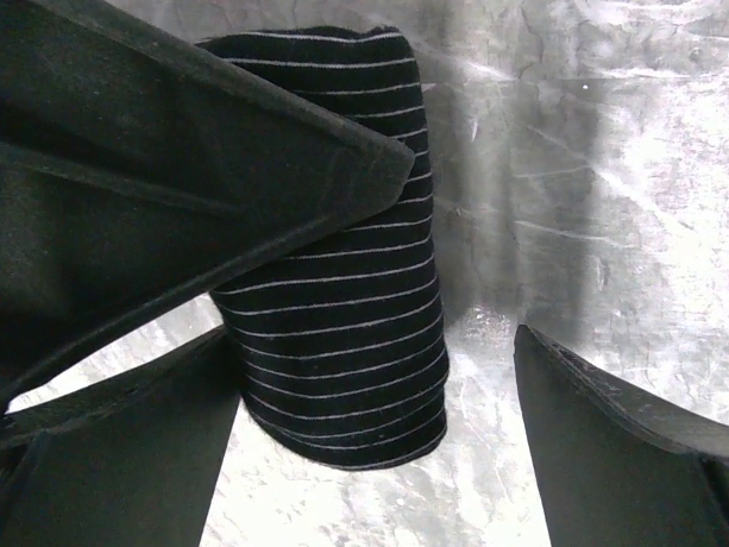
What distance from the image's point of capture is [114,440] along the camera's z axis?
0.084 m

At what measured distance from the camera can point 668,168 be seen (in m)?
0.122

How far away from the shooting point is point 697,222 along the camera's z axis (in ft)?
0.410

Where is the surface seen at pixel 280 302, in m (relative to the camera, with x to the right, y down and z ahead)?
(-0.018, 0.006, 0.113)

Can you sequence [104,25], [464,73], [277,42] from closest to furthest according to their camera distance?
[104,25]
[277,42]
[464,73]

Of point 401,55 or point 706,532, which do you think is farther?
point 401,55

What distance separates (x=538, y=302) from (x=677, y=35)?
0.075 meters

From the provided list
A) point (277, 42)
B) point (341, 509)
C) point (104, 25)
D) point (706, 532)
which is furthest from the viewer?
point (341, 509)

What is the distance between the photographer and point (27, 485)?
65 mm

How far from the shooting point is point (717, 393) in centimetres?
14.1

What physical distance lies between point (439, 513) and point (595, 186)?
5.27 inches

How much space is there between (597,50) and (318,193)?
0.248 ft

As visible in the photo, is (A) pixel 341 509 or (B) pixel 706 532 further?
(A) pixel 341 509

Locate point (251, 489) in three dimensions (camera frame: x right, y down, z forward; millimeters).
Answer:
(-47, 91, 219)

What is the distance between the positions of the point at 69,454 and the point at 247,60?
0.238 ft

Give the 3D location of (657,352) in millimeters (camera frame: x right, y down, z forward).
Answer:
(85, 23, 142)

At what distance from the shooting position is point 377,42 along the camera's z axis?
0.337 ft

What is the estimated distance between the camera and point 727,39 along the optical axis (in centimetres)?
10.8

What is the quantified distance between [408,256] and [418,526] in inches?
5.17

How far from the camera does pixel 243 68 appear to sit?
9.8 centimetres

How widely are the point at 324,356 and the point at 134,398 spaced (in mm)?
40

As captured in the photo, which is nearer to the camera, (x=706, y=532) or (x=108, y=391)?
(x=706, y=532)

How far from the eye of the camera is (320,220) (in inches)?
4.08
